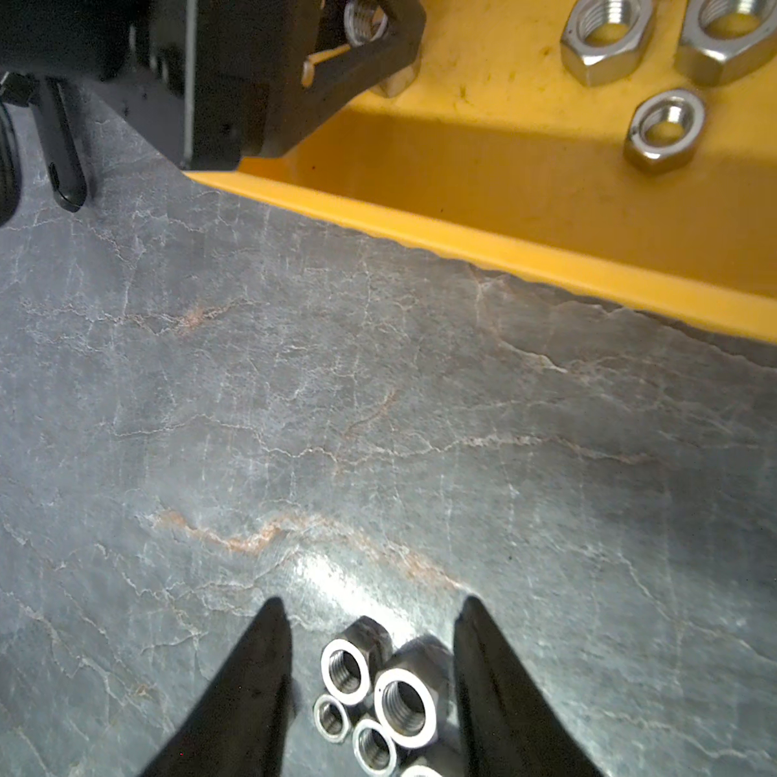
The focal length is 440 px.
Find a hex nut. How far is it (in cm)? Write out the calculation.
Position in the image: (677, 106)
Opposite edges: (632, 119), (697, 142)
Apparent size = √((697 − 632)² + (142 − 119)²) = 69 px
True size ≈ 1.9 cm
Distance = focal length × true size ÷ apparent size = 440 × 1.9 ÷ 69 = 12.1 cm
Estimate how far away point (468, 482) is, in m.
0.155
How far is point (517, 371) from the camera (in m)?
0.150
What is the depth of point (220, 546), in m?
0.210
